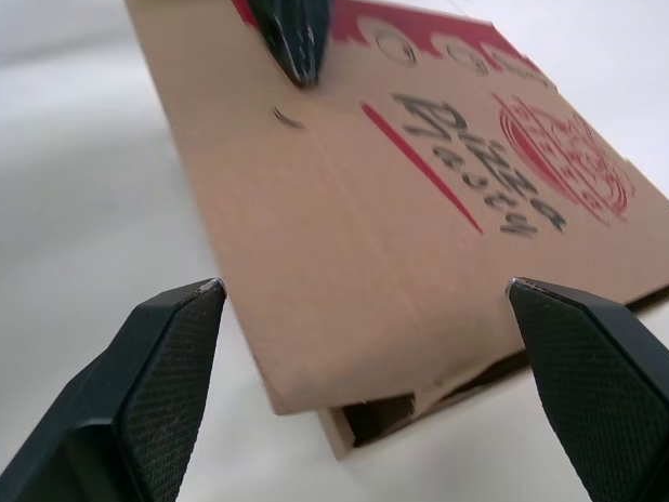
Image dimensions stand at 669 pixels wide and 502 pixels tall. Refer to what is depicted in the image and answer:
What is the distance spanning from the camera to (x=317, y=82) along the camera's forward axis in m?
0.144

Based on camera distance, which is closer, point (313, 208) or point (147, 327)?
point (147, 327)

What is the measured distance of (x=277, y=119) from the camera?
128mm

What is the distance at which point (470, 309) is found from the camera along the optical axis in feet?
0.345

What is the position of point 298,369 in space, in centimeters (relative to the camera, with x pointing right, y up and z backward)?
(-0.7, -2.4, -8.6)

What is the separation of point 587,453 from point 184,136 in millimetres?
115

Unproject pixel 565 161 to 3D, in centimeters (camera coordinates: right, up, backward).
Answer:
(9.7, 3.8, -17.7)

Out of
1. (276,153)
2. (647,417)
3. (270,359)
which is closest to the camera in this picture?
(647,417)

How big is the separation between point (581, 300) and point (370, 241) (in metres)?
0.049

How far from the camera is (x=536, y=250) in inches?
5.11

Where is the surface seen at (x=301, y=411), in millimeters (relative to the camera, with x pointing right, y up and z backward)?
(-6, -31, -82)

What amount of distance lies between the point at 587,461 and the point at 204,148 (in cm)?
10.9

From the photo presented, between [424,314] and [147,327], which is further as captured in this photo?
[424,314]

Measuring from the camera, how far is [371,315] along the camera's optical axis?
3.80 inches

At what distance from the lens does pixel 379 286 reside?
10.1cm

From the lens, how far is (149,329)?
6.9 cm

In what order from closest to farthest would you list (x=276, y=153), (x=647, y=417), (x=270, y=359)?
(x=647, y=417) → (x=270, y=359) → (x=276, y=153)

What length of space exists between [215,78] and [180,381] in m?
0.097

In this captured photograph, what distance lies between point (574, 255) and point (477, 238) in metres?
0.040

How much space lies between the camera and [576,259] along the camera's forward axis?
13.6 cm

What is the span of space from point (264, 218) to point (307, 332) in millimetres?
31

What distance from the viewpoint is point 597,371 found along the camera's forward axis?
0.227ft

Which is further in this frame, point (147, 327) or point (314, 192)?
point (314, 192)
